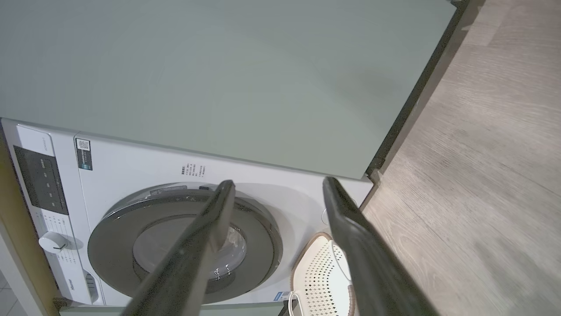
Weighing the spot at (389, 122) against the spot at (66, 305) for camera distance, the nearer is the spot at (389, 122).
The nearer to the camera, of the spot at (171, 35) and the spot at (388, 190), is the spot at (171, 35).
Between the spot at (455, 87) and the spot at (327, 280), the nearer to the camera turns out to be the spot at (455, 87).
The distance between the lens and the spot at (297, 291) is 68.8 cm.
In the real scene, the spot at (389, 122) and the spot at (327, 280) are separated by 55.8 cm, point to point.
